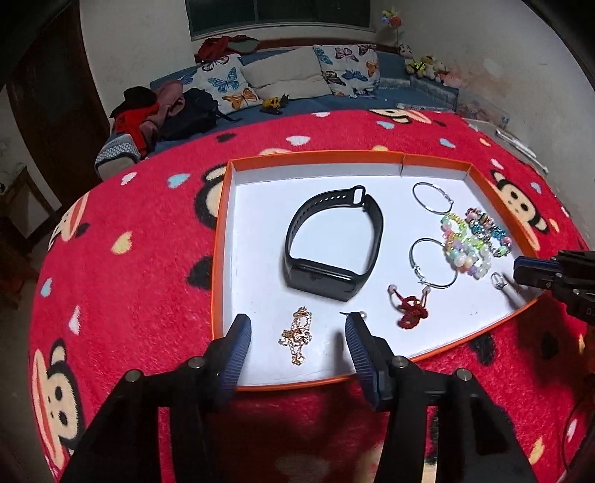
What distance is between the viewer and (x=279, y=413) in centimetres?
11.5

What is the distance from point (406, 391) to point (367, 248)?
13.0 cm

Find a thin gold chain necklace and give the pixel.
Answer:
(296, 336)

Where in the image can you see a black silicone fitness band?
(335,242)

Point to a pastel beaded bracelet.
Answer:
(465, 249)

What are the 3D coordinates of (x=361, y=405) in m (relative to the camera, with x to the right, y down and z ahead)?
(0.039, 0.091, 0.116)

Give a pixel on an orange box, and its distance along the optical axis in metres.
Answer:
[219, 238], 0.152 metres

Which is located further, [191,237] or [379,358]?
[191,237]

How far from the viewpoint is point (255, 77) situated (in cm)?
117.3

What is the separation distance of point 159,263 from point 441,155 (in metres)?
0.39

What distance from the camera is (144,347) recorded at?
0.14 metres

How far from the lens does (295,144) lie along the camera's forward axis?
0.28 m

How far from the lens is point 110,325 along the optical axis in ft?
0.47

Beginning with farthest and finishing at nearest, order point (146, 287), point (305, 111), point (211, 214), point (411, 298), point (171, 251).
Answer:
point (305, 111) → point (211, 214) → point (171, 251) → point (146, 287) → point (411, 298)

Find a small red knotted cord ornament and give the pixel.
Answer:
(411,305)

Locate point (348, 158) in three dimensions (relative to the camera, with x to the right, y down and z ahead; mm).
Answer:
(51, -102, 213)

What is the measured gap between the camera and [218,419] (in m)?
0.11

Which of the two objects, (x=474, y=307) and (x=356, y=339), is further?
(x=474, y=307)

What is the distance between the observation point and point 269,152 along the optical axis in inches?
10.43

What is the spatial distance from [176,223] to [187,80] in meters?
1.50

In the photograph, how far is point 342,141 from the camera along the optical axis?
27.8 cm

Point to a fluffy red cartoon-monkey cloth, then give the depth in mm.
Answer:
(130, 230), 203 mm

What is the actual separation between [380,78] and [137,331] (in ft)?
7.58
